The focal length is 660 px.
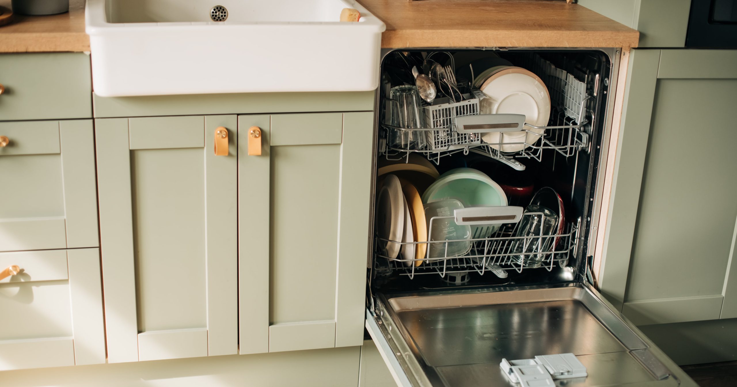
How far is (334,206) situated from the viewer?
1.56 meters

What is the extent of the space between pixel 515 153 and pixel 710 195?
20.6 inches

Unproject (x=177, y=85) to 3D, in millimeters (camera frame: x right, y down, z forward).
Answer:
(-387, -218, 1340)

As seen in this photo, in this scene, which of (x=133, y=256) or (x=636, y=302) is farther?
(x=636, y=302)

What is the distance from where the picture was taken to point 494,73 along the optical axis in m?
1.67

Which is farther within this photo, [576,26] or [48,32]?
[576,26]

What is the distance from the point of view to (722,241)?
1.82m

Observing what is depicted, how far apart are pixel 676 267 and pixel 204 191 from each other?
1.28m

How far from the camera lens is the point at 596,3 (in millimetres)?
1800

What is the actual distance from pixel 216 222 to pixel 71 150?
1.11 ft

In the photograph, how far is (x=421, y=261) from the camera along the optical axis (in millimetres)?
1788

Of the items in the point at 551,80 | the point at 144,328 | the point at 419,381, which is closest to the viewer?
the point at 419,381

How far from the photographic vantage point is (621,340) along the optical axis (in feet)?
5.01

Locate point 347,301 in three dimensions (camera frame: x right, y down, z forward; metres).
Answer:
(-0.05, 0.27, 1.63)

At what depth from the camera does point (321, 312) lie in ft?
5.37

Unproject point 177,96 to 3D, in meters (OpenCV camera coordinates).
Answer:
(-0.40, -0.20, 1.39)

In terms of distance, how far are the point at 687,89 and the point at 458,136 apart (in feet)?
1.92

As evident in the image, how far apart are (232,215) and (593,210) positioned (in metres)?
0.94

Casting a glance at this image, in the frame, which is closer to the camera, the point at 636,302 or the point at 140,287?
the point at 140,287

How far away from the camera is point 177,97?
140 cm

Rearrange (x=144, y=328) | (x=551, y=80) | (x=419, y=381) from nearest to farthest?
(x=419, y=381) < (x=144, y=328) < (x=551, y=80)

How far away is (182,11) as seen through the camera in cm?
180

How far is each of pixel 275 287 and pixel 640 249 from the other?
983 mm
